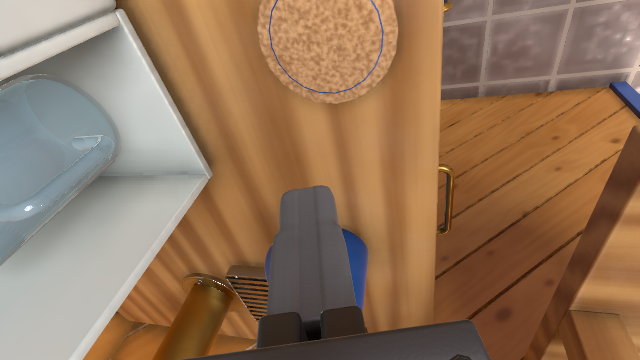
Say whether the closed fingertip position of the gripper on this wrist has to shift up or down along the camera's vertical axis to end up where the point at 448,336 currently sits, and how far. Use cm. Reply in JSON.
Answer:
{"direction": "down", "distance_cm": 2.1}

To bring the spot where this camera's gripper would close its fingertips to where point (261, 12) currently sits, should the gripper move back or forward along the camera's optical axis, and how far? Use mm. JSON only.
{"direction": "forward", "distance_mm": 68}

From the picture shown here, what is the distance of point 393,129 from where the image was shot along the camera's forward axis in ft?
0.785

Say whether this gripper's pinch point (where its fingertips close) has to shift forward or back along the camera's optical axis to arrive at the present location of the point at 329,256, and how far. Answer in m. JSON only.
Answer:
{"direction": "back", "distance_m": 0.035}

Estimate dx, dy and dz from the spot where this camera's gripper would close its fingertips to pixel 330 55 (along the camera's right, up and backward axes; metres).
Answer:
(0.011, 0.089, -0.076)

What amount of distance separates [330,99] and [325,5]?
6.0cm

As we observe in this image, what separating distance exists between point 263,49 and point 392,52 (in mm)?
84

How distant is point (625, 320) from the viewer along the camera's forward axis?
257 millimetres

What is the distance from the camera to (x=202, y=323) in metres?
0.433

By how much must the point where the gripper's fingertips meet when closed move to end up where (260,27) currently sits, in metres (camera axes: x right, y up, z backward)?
(-0.033, 0.106, -0.074)

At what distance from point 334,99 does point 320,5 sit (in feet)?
0.198

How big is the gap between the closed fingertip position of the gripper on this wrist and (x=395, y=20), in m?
0.125

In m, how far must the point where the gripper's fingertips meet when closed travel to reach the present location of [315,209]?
0.018

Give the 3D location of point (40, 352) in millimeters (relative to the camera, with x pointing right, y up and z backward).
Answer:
(-161, -99, -185)

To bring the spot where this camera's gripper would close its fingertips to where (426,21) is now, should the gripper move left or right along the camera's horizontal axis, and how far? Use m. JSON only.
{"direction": "right", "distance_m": 0.066}

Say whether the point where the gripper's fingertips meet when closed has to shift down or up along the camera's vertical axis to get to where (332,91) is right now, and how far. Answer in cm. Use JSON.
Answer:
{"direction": "up", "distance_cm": 7.1}

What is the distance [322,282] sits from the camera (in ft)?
0.289

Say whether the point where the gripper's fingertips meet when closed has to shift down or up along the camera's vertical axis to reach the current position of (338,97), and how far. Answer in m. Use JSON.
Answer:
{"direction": "up", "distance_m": 0.067}

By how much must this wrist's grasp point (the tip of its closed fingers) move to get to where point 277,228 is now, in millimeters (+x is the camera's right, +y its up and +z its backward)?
(-42, -44, -223)

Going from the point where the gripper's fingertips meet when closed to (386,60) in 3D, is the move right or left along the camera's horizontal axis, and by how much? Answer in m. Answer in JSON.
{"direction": "right", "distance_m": 0.046}
